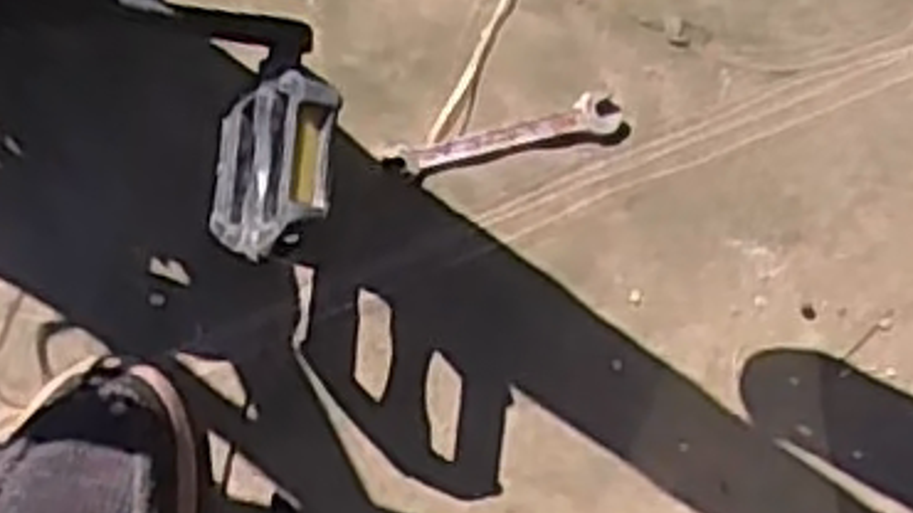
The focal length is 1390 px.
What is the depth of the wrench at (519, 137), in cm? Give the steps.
Edges: (379, 159), (625, 113)
Actual size across the view: about 12.5 cm
Size in pixels = sqrt((625 - 379)^2 + (159 - 113)^2) = 250 px
Distance = focal length * actual size / size in pixels = 1390 * 12.5 / 250 = 69.5 cm
